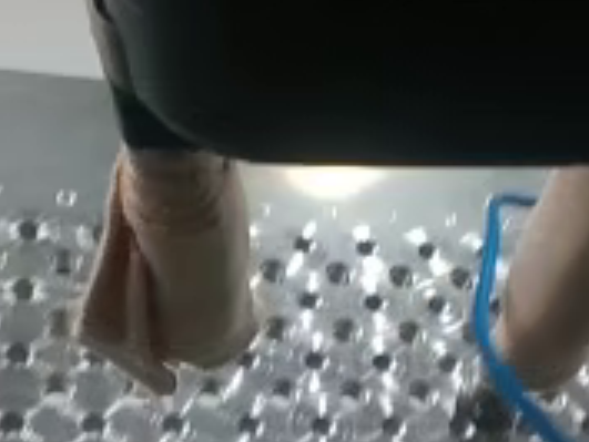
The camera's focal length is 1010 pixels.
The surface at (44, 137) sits 31.2 cm from the camera.
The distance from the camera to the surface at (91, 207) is 30.1 cm.
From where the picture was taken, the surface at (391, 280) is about 30.6 cm away.
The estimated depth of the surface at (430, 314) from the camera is 30.1 cm.
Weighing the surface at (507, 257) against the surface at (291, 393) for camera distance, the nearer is the surface at (291, 393).
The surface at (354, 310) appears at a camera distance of 29.7 cm.
